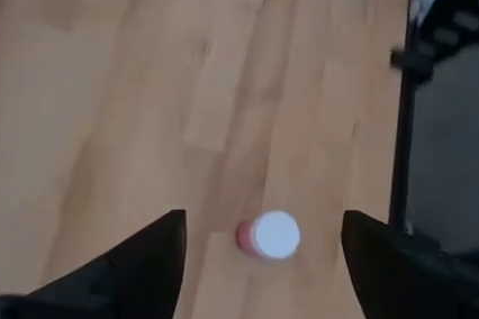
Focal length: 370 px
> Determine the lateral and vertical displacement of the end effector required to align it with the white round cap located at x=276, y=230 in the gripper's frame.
The gripper should go 2.1 centimetres to the right and 9.6 centimetres down.
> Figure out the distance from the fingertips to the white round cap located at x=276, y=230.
19.5 centimetres from the fingertips.
